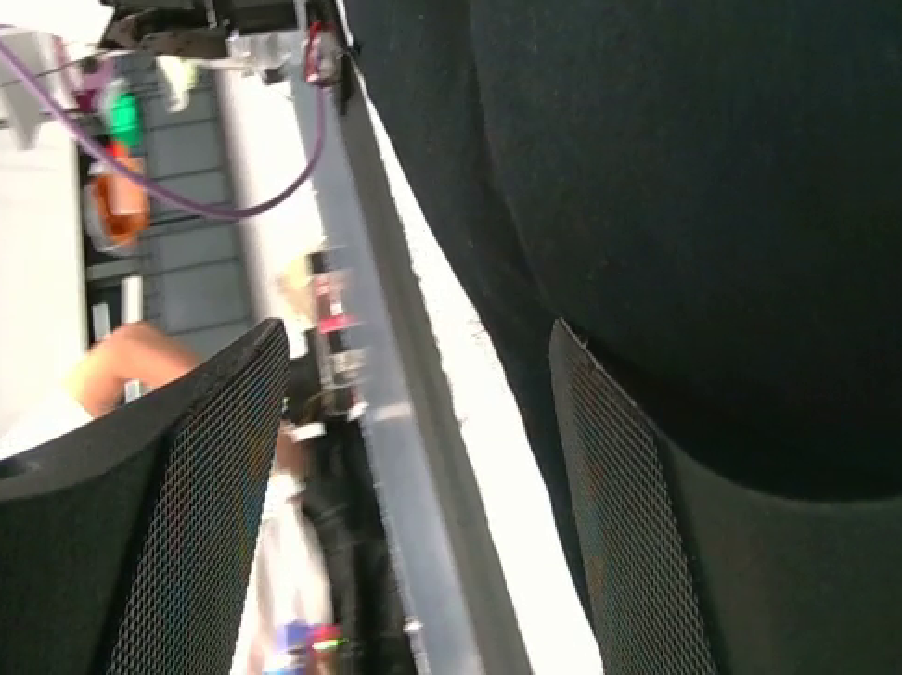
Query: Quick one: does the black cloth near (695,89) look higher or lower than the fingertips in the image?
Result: In the image, the black cloth near (695,89) appears higher than the fingertips.
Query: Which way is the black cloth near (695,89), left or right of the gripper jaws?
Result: That's right.
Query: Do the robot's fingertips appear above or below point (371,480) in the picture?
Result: In the picture, the robot's fingertips are above point (371,480).
